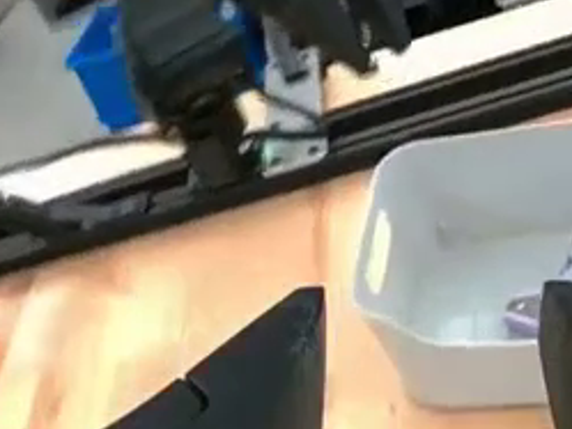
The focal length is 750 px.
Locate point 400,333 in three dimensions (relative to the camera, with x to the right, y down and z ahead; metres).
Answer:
(0.054, 0.056, 0.347)

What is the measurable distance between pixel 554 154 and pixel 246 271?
0.752 ft

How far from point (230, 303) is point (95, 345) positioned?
0.10m

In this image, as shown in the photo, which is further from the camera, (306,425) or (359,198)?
(359,198)

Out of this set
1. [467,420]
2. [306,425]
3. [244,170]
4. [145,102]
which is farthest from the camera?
[244,170]

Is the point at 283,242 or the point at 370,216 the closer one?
the point at 370,216

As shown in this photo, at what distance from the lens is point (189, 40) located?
1.674ft

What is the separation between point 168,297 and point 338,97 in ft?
0.75

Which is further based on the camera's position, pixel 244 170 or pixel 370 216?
pixel 244 170

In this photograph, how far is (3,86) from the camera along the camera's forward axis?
335.0 cm

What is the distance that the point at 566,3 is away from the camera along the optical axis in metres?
0.66

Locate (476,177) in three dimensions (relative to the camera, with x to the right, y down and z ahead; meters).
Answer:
(0.113, -0.022, 0.432)

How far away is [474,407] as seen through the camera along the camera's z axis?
0.38m

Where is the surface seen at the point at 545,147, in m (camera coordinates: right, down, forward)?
(0.148, -0.038, 0.411)

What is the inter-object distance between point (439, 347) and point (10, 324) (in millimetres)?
368

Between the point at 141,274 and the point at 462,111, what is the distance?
27.2 cm

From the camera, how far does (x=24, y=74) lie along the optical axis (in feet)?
11.04

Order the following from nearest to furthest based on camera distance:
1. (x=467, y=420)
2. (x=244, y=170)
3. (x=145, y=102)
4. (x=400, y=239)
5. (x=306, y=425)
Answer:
(x=306, y=425)
(x=467, y=420)
(x=400, y=239)
(x=145, y=102)
(x=244, y=170)

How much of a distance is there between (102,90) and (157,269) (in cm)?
172.7

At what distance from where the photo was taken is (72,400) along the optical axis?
497 millimetres

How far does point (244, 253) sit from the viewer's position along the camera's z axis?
1.803 feet

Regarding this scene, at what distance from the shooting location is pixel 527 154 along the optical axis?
0.42m

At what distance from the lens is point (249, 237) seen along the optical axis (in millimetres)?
562
